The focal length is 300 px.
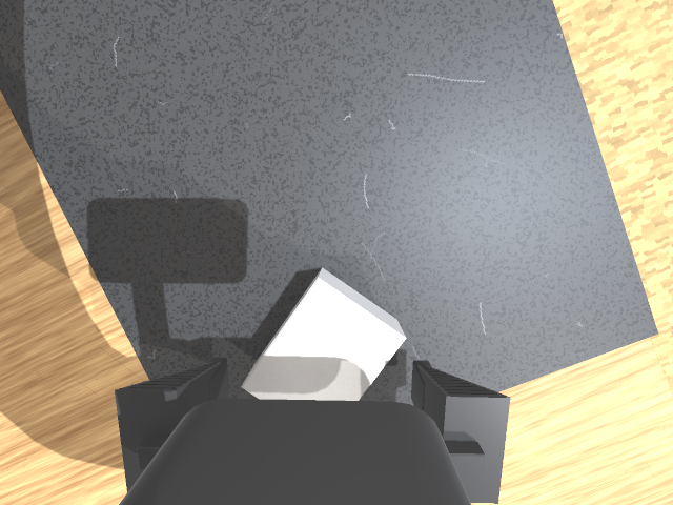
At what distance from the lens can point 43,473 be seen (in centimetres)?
17.6

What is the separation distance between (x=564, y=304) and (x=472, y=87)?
120mm

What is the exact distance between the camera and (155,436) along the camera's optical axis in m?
0.104

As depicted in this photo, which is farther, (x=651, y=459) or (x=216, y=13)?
(x=651, y=459)

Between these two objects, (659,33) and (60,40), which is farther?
(659,33)

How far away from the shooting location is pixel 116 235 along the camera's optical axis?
15.7 centimetres

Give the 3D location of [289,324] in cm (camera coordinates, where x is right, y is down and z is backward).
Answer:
(-2.1, 3.2, -13.3)

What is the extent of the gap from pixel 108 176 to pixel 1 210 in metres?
0.063

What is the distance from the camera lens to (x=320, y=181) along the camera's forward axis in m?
0.151

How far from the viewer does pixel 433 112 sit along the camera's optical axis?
0.479ft

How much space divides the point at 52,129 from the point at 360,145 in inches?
6.18

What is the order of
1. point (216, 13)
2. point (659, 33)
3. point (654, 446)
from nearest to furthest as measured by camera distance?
point (216, 13) < point (654, 446) < point (659, 33)

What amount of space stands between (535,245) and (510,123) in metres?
0.062

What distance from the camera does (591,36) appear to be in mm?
912

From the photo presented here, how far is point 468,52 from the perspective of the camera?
142mm

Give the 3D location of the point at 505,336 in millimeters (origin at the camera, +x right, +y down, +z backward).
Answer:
(90, 44, -158)

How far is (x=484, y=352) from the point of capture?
0.523 ft
